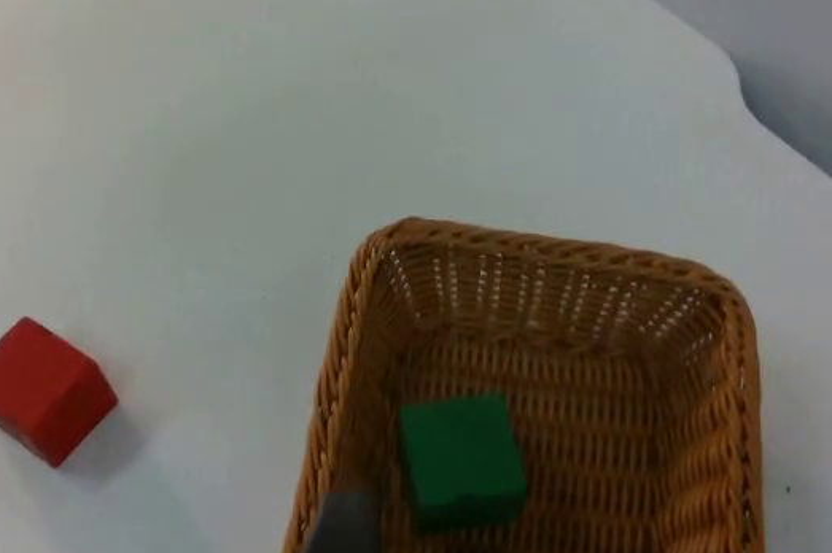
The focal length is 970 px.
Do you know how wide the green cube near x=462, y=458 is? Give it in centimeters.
5.0 centimeters
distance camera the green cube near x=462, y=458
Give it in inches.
17.2 inches
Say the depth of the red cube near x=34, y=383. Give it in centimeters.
48.2 centimeters
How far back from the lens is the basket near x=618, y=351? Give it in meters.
0.516 meters
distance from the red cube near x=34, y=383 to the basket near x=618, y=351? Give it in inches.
11.9 inches
